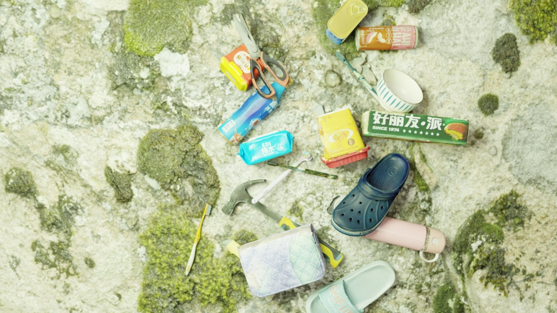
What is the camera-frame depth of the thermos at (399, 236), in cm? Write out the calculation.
Edge pixels: (379, 225), (443, 250)
Real span across the line of sight ≈ 17.0 cm
Span in pixels = sqrt((443 - 379)^2 + (250 - 225)^2) = 69 px
Focal length ≈ 480 px
Depth = focal length * real span / span in pixels = 480 * 17.0 / 69 = 118.3 cm
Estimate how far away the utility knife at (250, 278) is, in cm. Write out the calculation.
Edge pixels: (227, 239), (259, 288)
Real span across the line of sight ≈ 14.8 cm
Span in pixels = sqrt((259 - 227)^2 + (288 - 239)^2) = 59 px
Depth = focal length * real span / span in pixels = 480 * 14.8 / 59 = 120.4 cm
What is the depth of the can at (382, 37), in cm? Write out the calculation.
Edge pixels: (354, 38), (418, 37)
Real span across the line of sight ≈ 15.5 cm
Span in pixels = sqrt((418 - 354)^2 + (38 - 37)^2) = 64 px
Depth = focal length * real span / span in pixels = 480 * 15.5 / 64 = 116.2 cm
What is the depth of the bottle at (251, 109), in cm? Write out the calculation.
Edge pixels: (224, 138), (280, 85)
Real span across the line of sight ≈ 19.0 cm
Span in pixels = sqrt((280 - 224)^2 + (138 - 85)^2) = 77 px
Depth = focal length * real span / span in pixels = 480 * 19.0 / 77 = 118.4 cm
